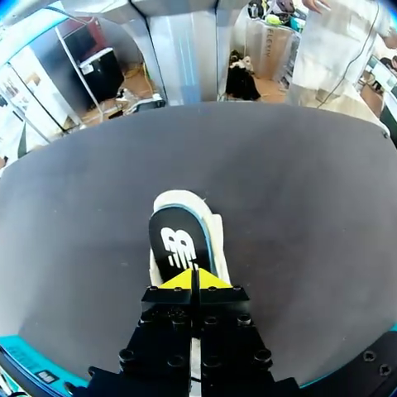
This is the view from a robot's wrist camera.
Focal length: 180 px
* **spatial distance the insole @ (177, 244) to the point at (222, 205) (inches):** 5.1
* **the insole @ (177, 244) depth from viewpoint (inches):** 6.7
* **the point at (68, 116) to the point at (214, 121) dist (inches):** 76.6
